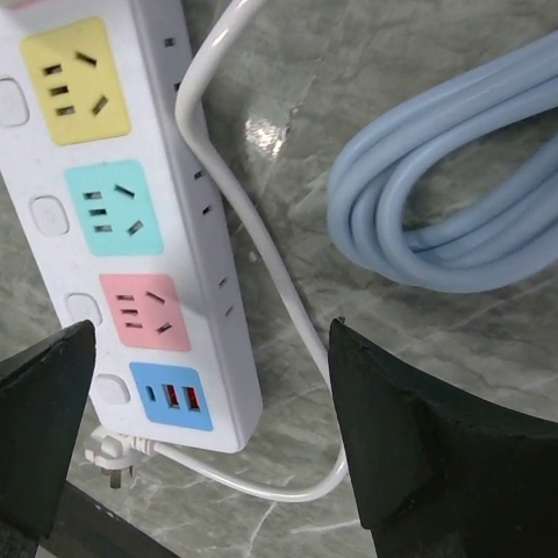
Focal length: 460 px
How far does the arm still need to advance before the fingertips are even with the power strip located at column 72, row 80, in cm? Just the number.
5.7
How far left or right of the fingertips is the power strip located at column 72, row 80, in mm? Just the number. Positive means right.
-43
